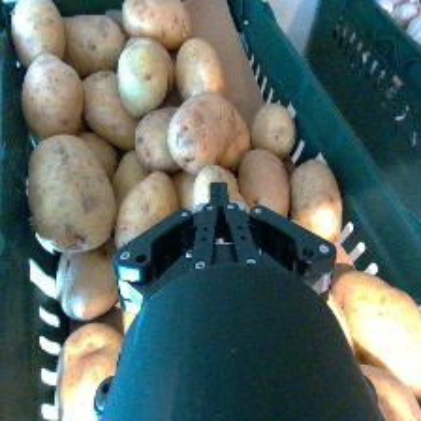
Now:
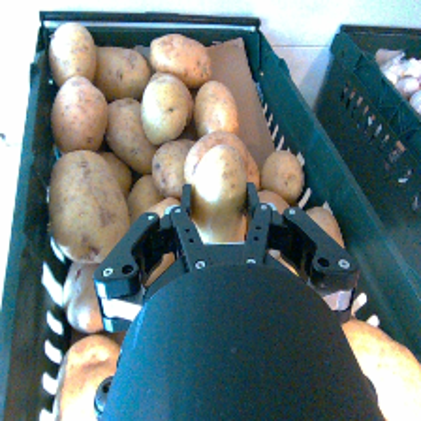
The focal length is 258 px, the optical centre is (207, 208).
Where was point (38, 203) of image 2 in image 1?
[16, 199]
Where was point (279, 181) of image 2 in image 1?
[269, 136]
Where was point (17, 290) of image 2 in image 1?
[0, 294]
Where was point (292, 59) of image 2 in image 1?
[278, 1]
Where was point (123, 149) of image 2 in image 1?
[103, 127]
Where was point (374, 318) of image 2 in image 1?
[373, 266]
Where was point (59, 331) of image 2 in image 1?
[55, 323]
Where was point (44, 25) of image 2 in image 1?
[2, 2]
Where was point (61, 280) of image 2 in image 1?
[51, 273]
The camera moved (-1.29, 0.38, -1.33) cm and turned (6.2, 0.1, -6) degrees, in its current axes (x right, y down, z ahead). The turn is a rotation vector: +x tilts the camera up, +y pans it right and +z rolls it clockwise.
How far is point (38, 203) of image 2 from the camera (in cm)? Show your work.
Match in image 1: (16, 199)
Lens distortion: small
Corrected for the turn = (16, 199) rotated by (-6.2, -0.1, 6) degrees = (16, 207)
Parallax in x = 16 - 38 = -22 px
Pixels from centre = 16 - 207 = -191 px
Depth = (focal length * move right - pixels from centre * move ahead) / parallax = (258 * (-1.29) - (-191) * (-1.33)) / (-22) = (-332.82 - 254.03) / (-22) = -586.85 / (-22) = 26.7 cm
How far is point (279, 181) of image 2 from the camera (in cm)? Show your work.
Match in image 1: (269, 136)
Lens distortion: too large to triangulate
Depth by eye: about 37.1 cm
